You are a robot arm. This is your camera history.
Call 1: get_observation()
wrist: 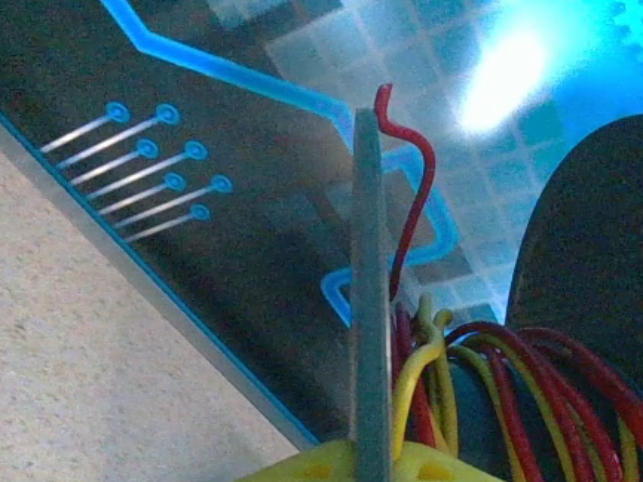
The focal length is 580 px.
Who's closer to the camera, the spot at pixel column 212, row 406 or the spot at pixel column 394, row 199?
The spot at pixel column 394, row 199
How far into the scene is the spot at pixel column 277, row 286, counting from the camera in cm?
58.9 cm
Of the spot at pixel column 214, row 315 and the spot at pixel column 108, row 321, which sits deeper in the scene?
The spot at pixel column 214, row 315
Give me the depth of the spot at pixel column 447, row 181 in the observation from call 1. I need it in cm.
46.5 cm
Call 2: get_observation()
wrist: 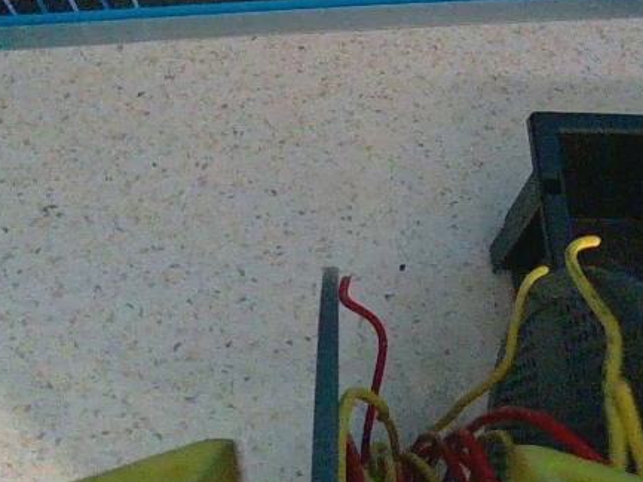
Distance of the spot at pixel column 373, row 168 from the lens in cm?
30.8 cm
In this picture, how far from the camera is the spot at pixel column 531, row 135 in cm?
22.4 cm
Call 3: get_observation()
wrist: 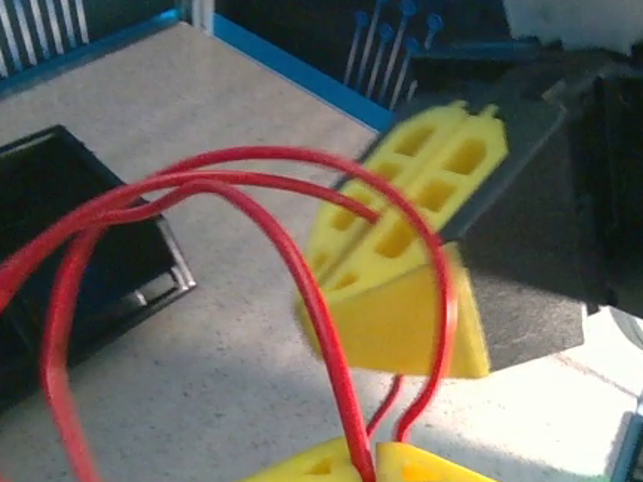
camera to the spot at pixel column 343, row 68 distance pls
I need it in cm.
77.4 cm
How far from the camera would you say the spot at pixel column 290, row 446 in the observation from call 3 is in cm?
44.2 cm
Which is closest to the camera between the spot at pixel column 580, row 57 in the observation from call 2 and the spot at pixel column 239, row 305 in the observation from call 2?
The spot at pixel column 239, row 305 in the observation from call 2
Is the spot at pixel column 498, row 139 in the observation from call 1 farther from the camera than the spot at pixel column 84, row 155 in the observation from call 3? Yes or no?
No
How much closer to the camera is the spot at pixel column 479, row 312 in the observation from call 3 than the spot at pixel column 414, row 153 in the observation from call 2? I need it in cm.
19.6 cm
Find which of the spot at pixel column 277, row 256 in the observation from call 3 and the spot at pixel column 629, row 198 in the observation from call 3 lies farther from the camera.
The spot at pixel column 277, row 256 in the observation from call 3
